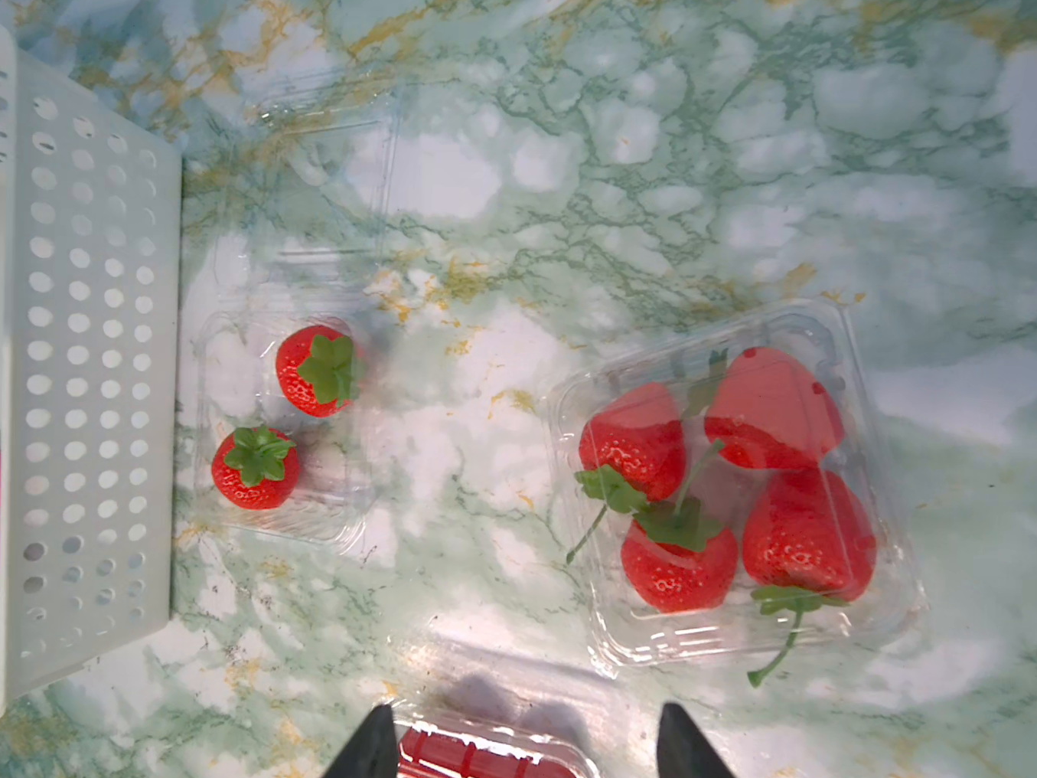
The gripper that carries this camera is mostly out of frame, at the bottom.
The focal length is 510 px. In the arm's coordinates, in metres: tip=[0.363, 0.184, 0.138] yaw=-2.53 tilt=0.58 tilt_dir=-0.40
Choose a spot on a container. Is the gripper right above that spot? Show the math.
Container: at (756, 379)
Where the gripper would land: (614, 580)
Error right in the picture ≈ 0.049 m
Error up in the picture ≈ 0.072 m
Picture right, in the arm's axes = (cos(yaw), sin(yaw)) = (cos(-2.53), sin(-2.53)) = (-0.819, -0.574)
Picture up, in the arm's axes = (-sin(yaw), cos(yaw)) = (0.574, -0.819)
Move = error right * picture right + error up * picture up = 0.049 * (-0.819, -0.574) + 0.072 * (0.574, -0.819) = (0.001, -0.087) m
Goal = tip + move = (0.363, 0.184) + (0.001, -0.087) = (0.364, 0.097) m
Length of the move = sqrt(0.001^2 + (-0.087)^2) = 0.087 m
Lined up (within 0.02 m)? 0.087 >= 0.02, so no
